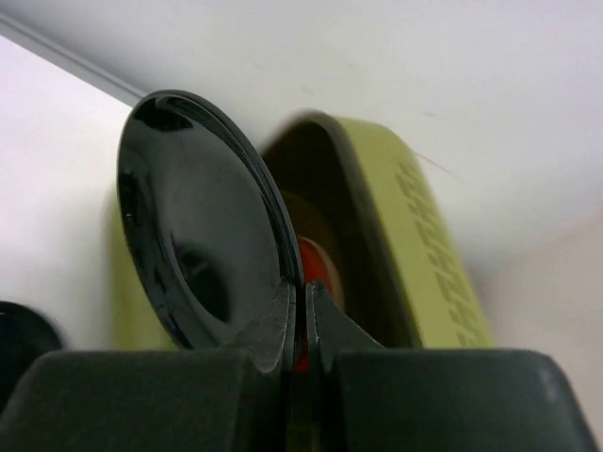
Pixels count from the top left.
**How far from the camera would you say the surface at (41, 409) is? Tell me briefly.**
Around 1.2 inches.

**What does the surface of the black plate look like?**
Shiny, with reflections

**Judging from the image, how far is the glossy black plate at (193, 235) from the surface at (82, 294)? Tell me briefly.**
Somewhere around 11.6 inches.

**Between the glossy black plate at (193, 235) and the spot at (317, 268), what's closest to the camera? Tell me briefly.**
That would be the glossy black plate.

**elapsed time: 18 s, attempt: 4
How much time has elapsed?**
18 seconds have elapsed.

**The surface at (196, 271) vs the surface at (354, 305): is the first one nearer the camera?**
yep

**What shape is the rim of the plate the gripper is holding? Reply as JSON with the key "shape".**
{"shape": "round"}

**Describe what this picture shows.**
A dark gripper holds a glossy black plate upright in front of a yellow-green container with something red inside, against a pale background.

